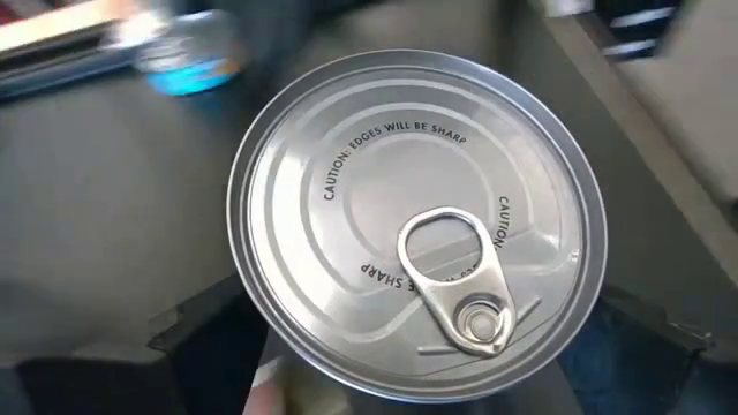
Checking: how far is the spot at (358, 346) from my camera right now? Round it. The camera sees the spot at (358, 346) at a depth of 0.07 m.
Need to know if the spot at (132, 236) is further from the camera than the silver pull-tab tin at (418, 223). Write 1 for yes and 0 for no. 1
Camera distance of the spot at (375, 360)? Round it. The estimated depth of the spot at (375, 360) from the camera is 0.07 m.
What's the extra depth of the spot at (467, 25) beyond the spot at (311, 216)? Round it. Along the viewing axis, the spot at (467, 25) lies beyond the spot at (311, 216) by 0.26 m.
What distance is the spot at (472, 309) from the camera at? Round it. The spot at (472, 309) appears at a camera distance of 0.07 m.
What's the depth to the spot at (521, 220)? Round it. The z-distance from the camera to the spot at (521, 220) is 0.08 m.
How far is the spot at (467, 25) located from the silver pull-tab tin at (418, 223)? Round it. As the crow flies, the spot at (467, 25) to the silver pull-tab tin at (418, 223) is 0.33 m.
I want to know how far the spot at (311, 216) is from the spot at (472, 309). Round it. The vector from the spot at (311, 216) to the spot at (472, 309) has a length of 0.04 m.
